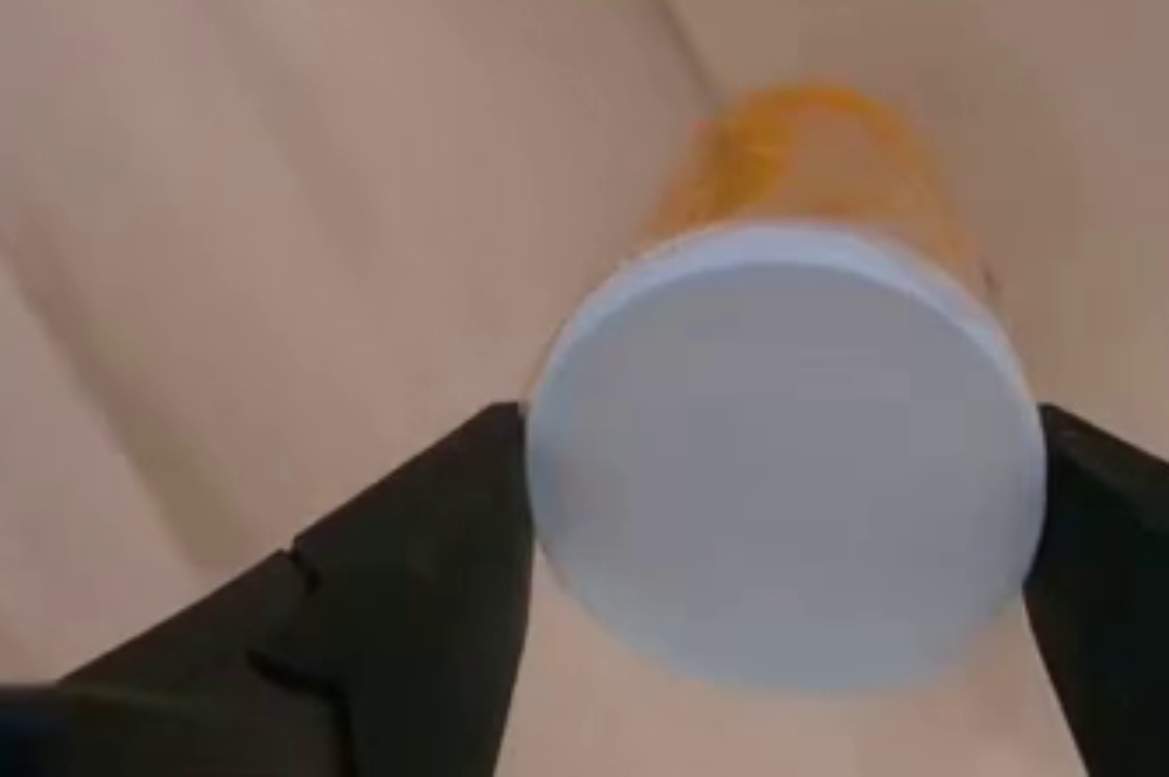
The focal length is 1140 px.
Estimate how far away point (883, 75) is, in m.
0.19
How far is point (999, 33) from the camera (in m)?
0.19
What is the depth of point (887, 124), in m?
0.19
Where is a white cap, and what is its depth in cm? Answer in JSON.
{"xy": [782, 404], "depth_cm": 9.2}
